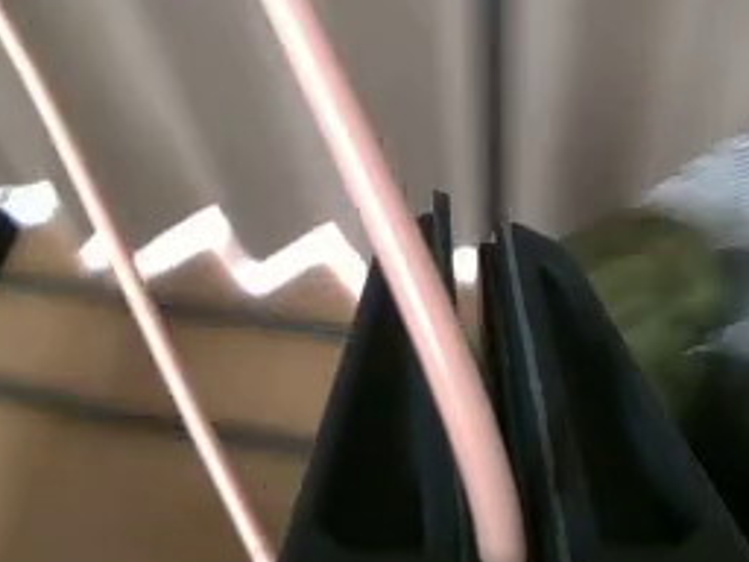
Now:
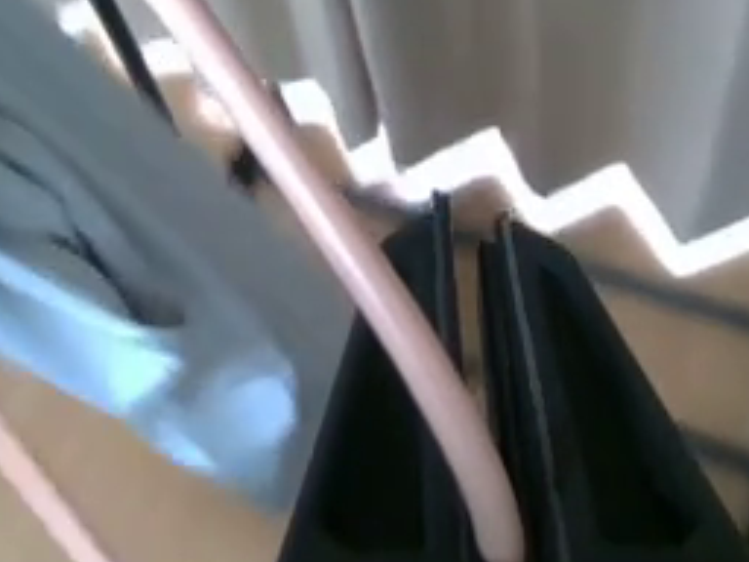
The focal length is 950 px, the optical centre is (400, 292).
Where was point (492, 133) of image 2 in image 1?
[212, 210]
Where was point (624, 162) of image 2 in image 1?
[333, 221]
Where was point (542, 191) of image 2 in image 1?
[259, 257]
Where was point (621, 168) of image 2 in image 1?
[330, 227]
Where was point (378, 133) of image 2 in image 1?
[100, 224]
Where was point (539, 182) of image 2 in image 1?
[256, 249]
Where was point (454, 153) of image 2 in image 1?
[177, 232]
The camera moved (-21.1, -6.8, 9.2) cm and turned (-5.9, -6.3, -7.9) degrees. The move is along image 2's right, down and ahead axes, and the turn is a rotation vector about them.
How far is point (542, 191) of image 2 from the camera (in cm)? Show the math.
Match in image 1: (259, 257)
Lens distortion: small
Without the rotation = (259, 257) rotated by (5.9, 6.3, 7.9) degrees = (376, 147)
Shift in x = 376 − 542 = -166 px
Pixels from centre = 376 − 400 = -24 px
Depth = (focal length × move right − pixels from centre × move ahead) / shift = (950 × (-21.1) − (-24) × 9.2) / (-166) = (-20045 − (-220.8)) / (-166) = -19824.2 / (-166) = 119.4 cm
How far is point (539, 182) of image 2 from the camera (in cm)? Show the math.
Match in image 1: (256, 249)
Lens distortion: small
Without the rotation = (256, 249) rotated by (5.9, 6.3, 7.9) degrees = (374, 139)
Shift in x = 374 − 539 = -165 px
Pixels from centre = 374 − 400 = -26 px
Depth = (focal length × move right − pixels from centre × move ahead) / shift = (950 × (-21.1) − (-26) × 9.2) / (-165) = (-20045 − (-239.2)) / (-165) = -19805.8 / (-165) = 120.0 cm
